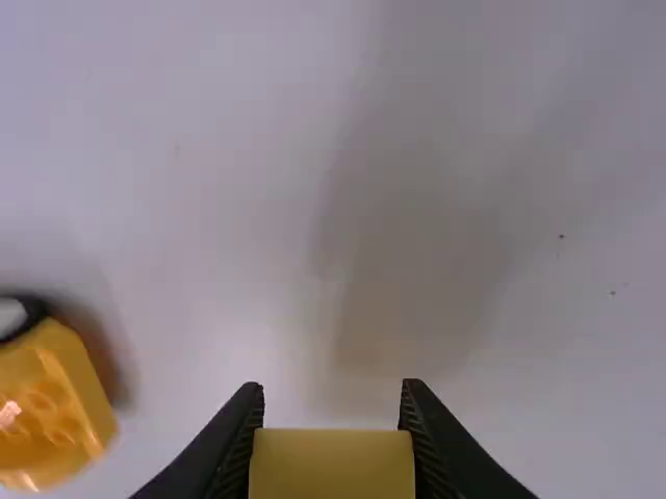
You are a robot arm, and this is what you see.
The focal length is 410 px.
Can you tell how far the yellow block near [333, 464] is from the camera? Answer in a sentence.
The yellow block near [333, 464] sits 79 millimeters from the camera.
Out of the point at [574, 412] and the white table near [500, 136], which is closer in? Answer in a sentence.
In this photo, of the point at [574, 412] and the white table near [500, 136], the one closer to the camera is the white table near [500, 136].
In this picture, how far from the camera is the point at [98, 276]? Answer in a sentence.
The point at [98, 276] appears at a camera distance of 121 millimeters.
